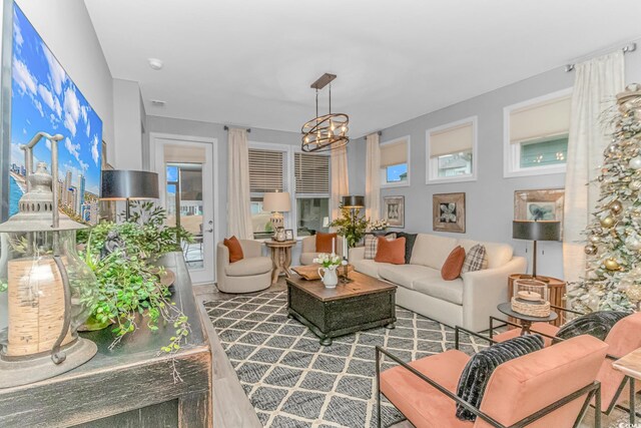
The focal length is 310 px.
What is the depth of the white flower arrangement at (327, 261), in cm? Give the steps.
Opposite edges: (313, 260), (342, 260)
Actual size: about 31.7 cm
Size in pixels = 342 - 313 = 29 px
Distance = focal length * actual size / size in pixels = 310 * 31.7 / 29 = 338.9 cm
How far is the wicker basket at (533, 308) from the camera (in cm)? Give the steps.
Opposite edges: (511, 306), (550, 309)
Actual size: about 28.3 cm
Size in pixels = sqrt((550 - 511)^2 + (309 - 306)^2) = 39 px
Distance = focal length * actual size / size in pixels = 310 * 28.3 / 39 = 224.9 cm
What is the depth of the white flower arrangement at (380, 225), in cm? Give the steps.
Opposite edges: (368, 225), (389, 224)
Actual size: about 37.8 cm
Size in pixels = sqrt((389 - 368)^2 + (225 - 224)^2) = 21 px
Distance = focal length * actual size / size in pixels = 310 * 37.8 / 21 = 558.0 cm
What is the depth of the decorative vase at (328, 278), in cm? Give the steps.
Opposite edges: (329, 266), (329, 289)
Actual size: about 24.3 cm
Size in pixels = 289 - 266 = 23 px
Distance = focal length * actual size / size in pixels = 310 * 24.3 / 23 = 327.5 cm
